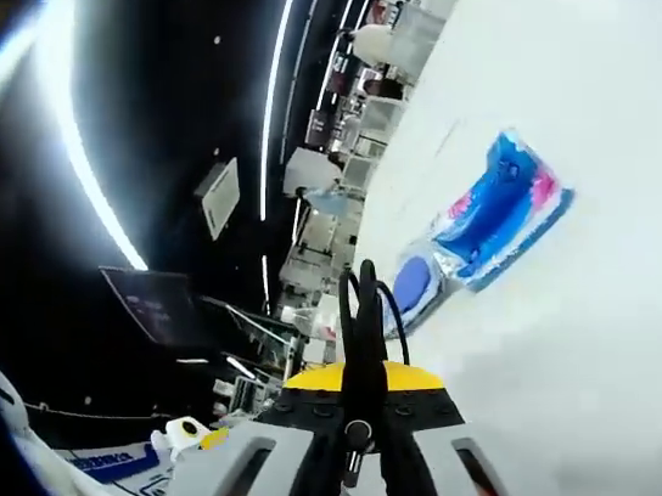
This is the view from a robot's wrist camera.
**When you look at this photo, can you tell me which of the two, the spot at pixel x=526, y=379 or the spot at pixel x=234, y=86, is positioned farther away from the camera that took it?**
The spot at pixel x=234, y=86 is the farther one.

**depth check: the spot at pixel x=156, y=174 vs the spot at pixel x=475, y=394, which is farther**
My answer is the spot at pixel x=156, y=174.

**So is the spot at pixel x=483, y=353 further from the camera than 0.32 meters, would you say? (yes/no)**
No

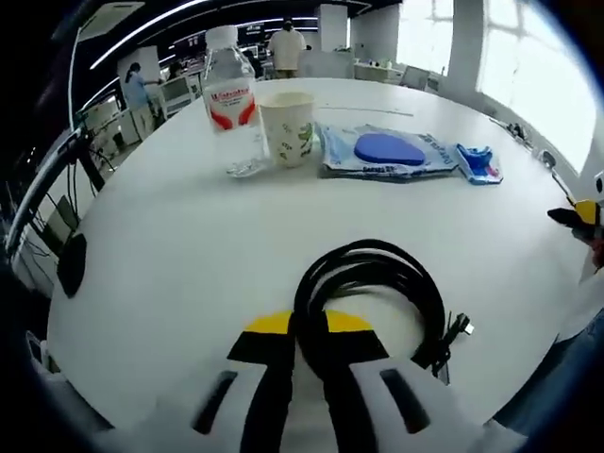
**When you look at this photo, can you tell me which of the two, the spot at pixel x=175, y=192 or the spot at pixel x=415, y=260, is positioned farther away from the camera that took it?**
The spot at pixel x=175, y=192 is the farther one.

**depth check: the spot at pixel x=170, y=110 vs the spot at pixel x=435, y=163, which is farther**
My answer is the spot at pixel x=170, y=110.

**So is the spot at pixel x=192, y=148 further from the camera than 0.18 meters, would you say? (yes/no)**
Yes

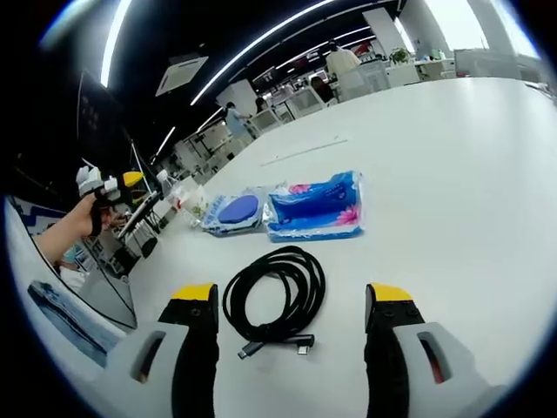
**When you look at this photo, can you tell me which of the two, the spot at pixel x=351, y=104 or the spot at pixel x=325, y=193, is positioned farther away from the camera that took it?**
The spot at pixel x=351, y=104 is the farther one.

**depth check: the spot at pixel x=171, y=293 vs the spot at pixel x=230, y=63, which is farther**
My answer is the spot at pixel x=230, y=63.

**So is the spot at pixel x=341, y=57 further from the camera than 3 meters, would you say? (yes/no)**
No

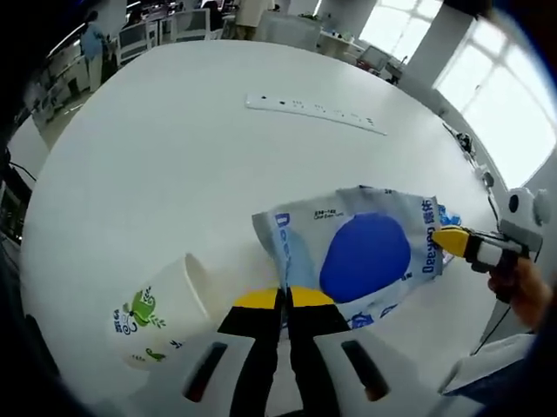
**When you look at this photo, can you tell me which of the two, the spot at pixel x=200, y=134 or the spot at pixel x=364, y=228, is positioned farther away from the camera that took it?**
The spot at pixel x=200, y=134 is the farther one.

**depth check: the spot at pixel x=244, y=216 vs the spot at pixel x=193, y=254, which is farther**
My answer is the spot at pixel x=244, y=216.

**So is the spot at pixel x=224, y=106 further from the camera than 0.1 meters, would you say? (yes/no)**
Yes

